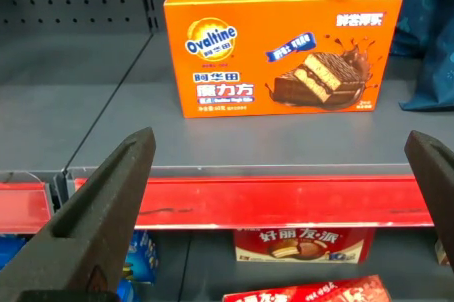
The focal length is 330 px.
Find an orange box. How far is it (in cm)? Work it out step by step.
Position in the image: (281, 45)
Edges: (171, 53), (389, 48)
Size in the image = sqrt((389 - 171)^2 + (53 - 48)^2) = 218 px
Actual size: about 17.9 cm
Depth = focal length * actual size / size in the image = 330 * 17.9 / 218 = 27.1 cm
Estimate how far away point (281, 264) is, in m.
0.65
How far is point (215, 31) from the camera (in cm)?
25.9
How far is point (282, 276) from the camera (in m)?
0.63
